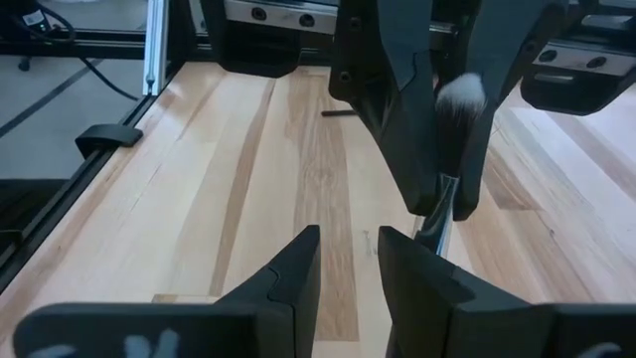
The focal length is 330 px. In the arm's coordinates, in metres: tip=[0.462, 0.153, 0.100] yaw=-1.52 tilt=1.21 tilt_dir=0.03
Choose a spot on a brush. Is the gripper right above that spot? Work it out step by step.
Brush: pixel (460, 102)
Going straight down, the gripper lands: below the picture
Offset right in the picture ≈ 0.027 m
Offset up in the picture ≈ 0.013 m
Picture right, in the arm's axes = (cos(yaw), sin(yaw)) = (cos(-1.52), sin(-1.52)) = (0.051, -0.999)
Picture up, in the arm's axes = (-sin(yaw), cos(yaw)) = (0.999, 0.051)
Move = offset right * picture right + offset up * picture up = 0.027 * (0.051, -0.999) + 0.013 * (0.999, 0.051) = (0.014, -0.026) m
Goal = tip + move = (0.462, 0.153) + (0.014, -0.026) = (0.476, 0.127) m
Length of the move = sqrt(0.014^2 + (-0.026)^2) = 0.030 m
Lined up (within 0.02 m)? 0.030 >= 0.02, so no
